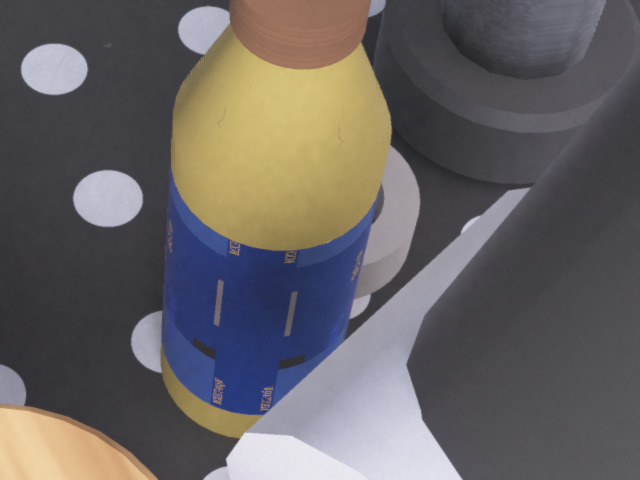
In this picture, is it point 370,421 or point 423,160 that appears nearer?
point 370,421

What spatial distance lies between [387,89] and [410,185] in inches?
1.62

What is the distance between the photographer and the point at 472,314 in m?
0.259

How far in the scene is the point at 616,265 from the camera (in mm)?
214

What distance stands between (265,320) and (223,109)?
7.0cm

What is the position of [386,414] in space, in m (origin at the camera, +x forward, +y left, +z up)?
(0.282, -0.011, -0.030)

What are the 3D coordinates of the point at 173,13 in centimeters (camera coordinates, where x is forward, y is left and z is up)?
(55.4, 4.9, 7.6)

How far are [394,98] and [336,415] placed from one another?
0.251 meters

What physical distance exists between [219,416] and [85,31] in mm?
154

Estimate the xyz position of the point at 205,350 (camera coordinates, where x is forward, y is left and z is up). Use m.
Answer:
(0.435, 0.030, -0.029)

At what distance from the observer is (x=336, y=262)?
1.317 ft

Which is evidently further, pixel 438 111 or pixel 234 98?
pixel 438 111

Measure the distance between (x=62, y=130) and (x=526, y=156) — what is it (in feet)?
0.482

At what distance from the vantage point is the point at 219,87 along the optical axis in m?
0.365

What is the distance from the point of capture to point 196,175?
14.87 inches

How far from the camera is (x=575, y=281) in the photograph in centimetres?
22.3

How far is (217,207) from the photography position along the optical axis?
1.247ft

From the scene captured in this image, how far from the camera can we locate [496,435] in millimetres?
258

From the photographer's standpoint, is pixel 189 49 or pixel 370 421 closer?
pixel 370 421

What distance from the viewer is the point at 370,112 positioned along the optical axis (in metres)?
0.373

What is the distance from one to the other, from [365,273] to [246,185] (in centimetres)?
12.3

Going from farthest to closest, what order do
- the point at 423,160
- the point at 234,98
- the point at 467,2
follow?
the point at 423,160 → the point at 467,2 → the point at 234,98

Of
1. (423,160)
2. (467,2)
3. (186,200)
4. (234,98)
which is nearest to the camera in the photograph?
(234,98)
